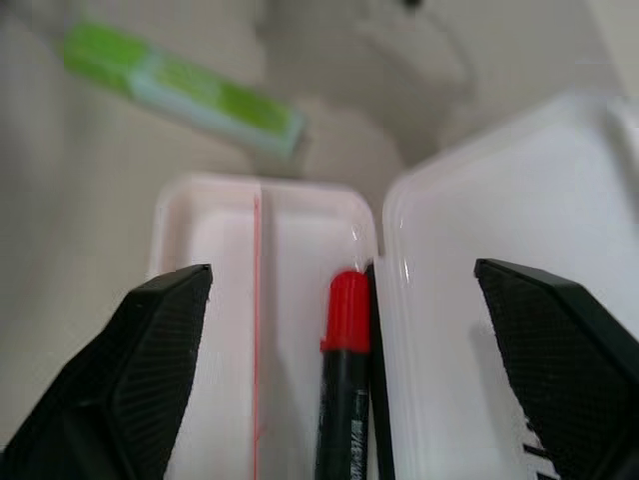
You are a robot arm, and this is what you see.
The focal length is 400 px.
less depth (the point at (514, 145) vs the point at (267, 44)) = the point at (514, 145)
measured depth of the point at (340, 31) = 23 centimeters
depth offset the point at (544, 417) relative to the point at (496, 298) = -2 centimeters
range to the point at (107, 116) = 18 centimeters
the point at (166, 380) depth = 7 centimeters
